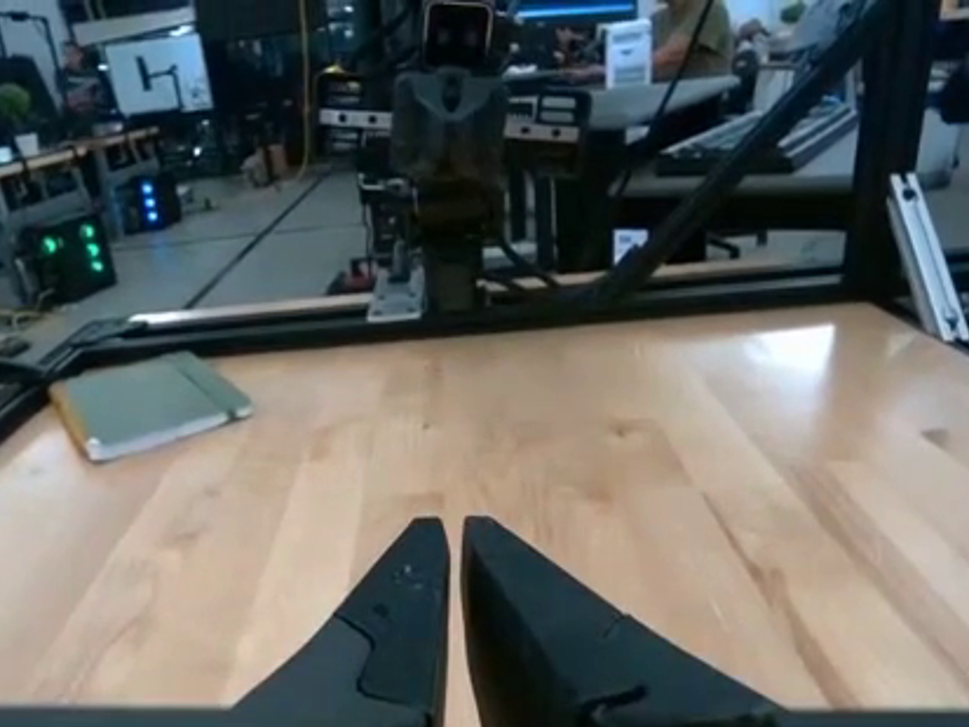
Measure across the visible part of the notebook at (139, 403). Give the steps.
Physical size ≈ 13.2 cm
Edges: (66, 427), (222, 377)
Size in pixels = √((222 − 66)² + (427 − 377)²) = 164 px
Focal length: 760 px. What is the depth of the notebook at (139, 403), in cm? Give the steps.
Depth = focal length × physical size ÷ size in pixels = 760 × 13.2 ÷ 164 = 61.2 cm
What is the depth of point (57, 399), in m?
0.645
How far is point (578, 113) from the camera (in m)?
0.498
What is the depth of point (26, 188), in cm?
481.4
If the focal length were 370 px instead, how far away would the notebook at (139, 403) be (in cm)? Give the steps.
Depth = focal length × physical size ÷ size in pixels = 370 × 13.2 ÷ 164 = 29.8 cm
